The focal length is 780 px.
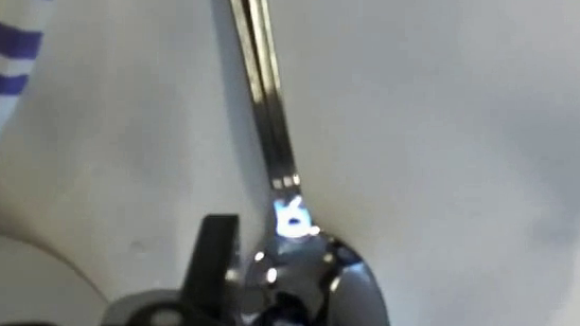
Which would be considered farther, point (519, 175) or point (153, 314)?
point (519, 175)

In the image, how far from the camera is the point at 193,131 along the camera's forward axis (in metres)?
0.176

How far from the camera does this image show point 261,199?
0.180 metres

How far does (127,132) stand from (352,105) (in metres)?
0.051

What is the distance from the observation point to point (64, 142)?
0.584ft

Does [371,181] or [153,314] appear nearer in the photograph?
[153,314]

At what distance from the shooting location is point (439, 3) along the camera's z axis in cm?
16.6

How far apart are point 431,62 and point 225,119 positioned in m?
0.047

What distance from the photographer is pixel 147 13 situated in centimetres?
16.9

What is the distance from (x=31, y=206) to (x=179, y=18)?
57 millimetres

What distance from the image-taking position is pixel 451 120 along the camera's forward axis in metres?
0.173

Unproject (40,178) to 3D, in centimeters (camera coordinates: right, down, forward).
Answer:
(-5.7, 0.4, 18.1)

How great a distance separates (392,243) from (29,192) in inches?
3.37

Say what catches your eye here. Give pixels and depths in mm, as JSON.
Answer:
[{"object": "spoon", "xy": [344, 281], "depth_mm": 178}]

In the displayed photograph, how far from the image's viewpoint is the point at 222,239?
143 millimetres

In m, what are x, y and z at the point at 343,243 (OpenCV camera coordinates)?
(0.012, 0.019, 0.180)

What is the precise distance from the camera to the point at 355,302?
179 mm

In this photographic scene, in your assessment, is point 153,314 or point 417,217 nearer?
point 153,314
